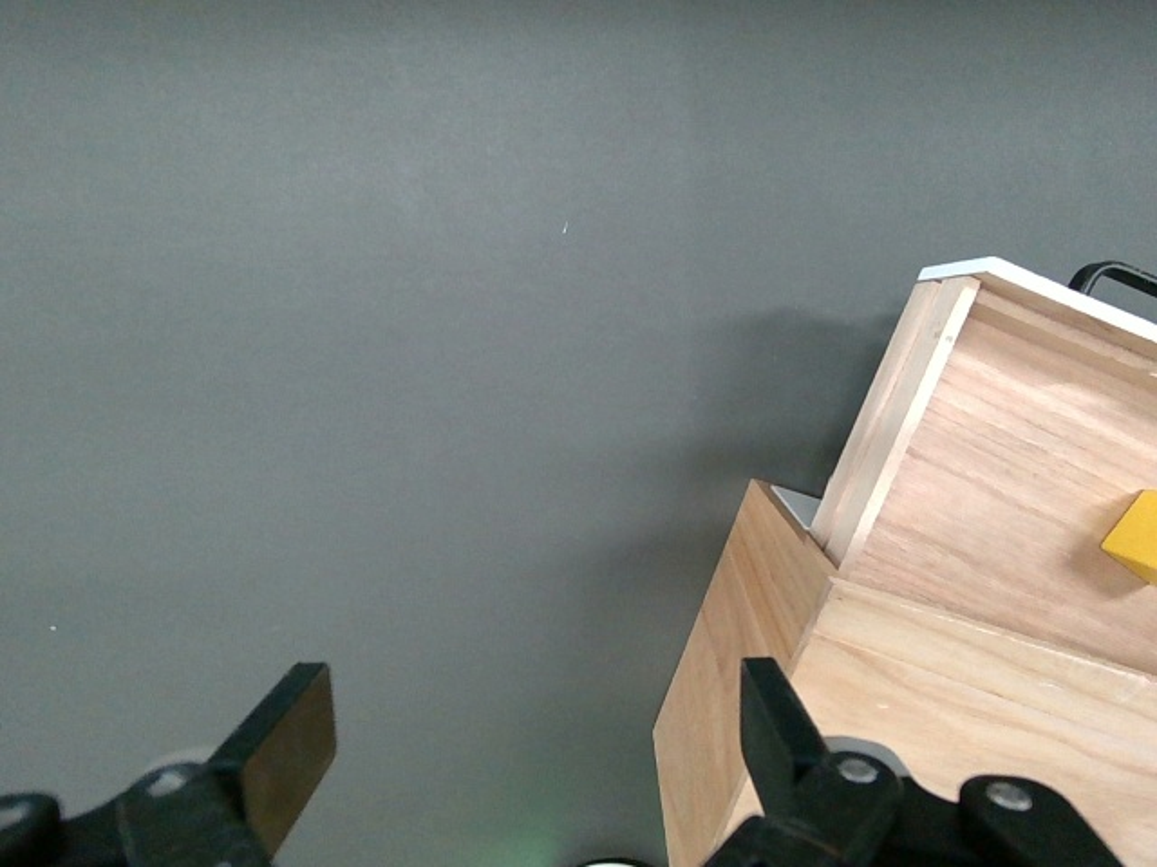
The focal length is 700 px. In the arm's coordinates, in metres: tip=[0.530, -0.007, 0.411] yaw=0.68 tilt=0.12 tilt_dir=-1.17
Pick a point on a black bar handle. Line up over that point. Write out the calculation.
Black bar handle: at (1114, 271)
Spot straight below the gripper: (588, 412)
Error right in the picture ≈ 0.322 m
Error up in the picture ≈ 0.104 m
Picture right, in the arm's axes = (cos(yaw), sin(yaw)) = (cos(0.68), sin(0.68)) = (0.778, 0.629)
Picture up, in the arm's axes = (-sin(yaw), cos(yaw)) = (-0.629, 0.778)
Move = error right × picture right + error up × picture up = 0.322 × (0.778, 0.629) + 0.104 × (-0.629, 0.778) = (0.185, 0.283) m
New position = tip + move = (0.530, -0.007) + (0.185, 0.283) = (0.715, 0.276) m
Length of the move = √(0.185² + 0.283²) = 0.338 m
Already lined up (within 0.02 m)? 0.338 ≥ 0.02, so no
